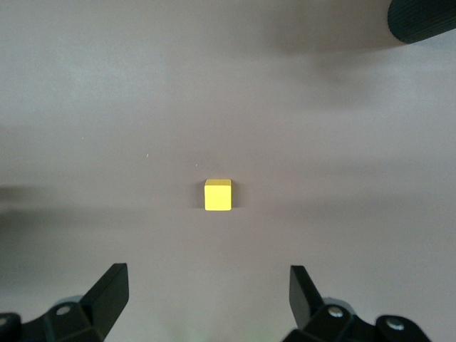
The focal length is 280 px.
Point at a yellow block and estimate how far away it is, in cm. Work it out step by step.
Location: (217, 189)
Endpoints: (204, 195), (231, 195)
Size in pixels = 231 - 204 = 27 px
Physical size ≈ 4.9 cm
Distance = focal length · physical size / size in pixels = 280 · 4.9 / 27 = 50.8 cm
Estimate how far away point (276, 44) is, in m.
0.50
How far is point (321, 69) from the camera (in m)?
0.51
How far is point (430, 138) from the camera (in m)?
0.54
